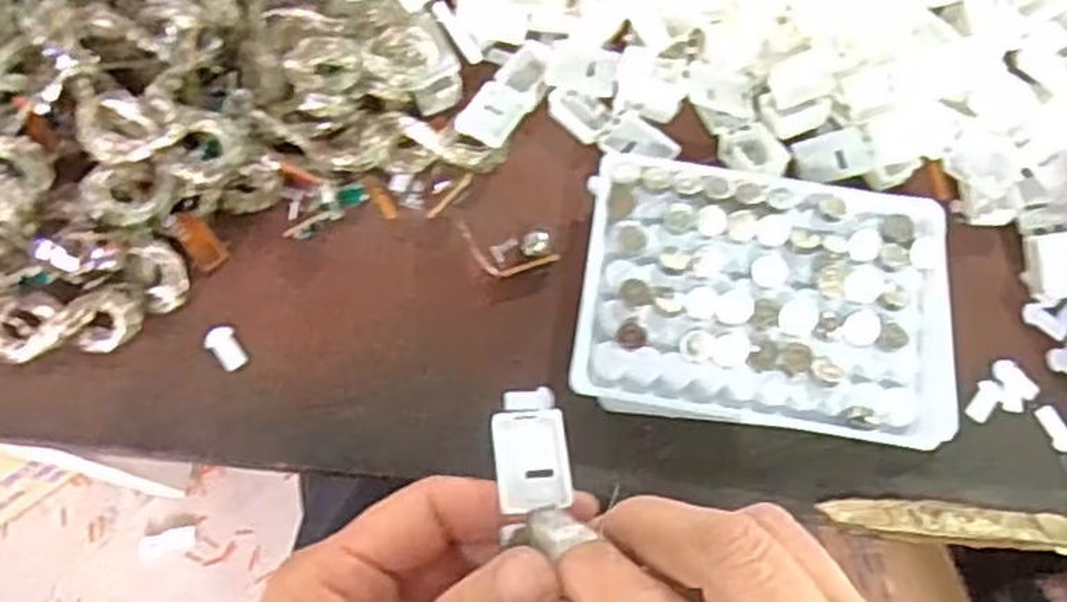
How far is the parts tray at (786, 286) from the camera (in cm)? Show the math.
Edges: (582, 280), (952, 328)
Actual size ≈ 13.9 cm
Apparent size = sqrt((952 - 582)^2 + (328 - 280)^2) = 373 px
Focal length ≈ 860 px
Depth = focal length * actual size / apparent size = 860 * 13.9 / 373 = 32.0 cm
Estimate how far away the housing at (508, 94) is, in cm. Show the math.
Edges: (551, 48), (470, 138)
Actual size ≈ 4.9 cm
Apparent size = sqrt((551 - 470)^2 + (138 - 48)^2) = 121 px
Depth = focal length * actual size / apparent size = 860 * 4.9 / 121 = 34.8 cm
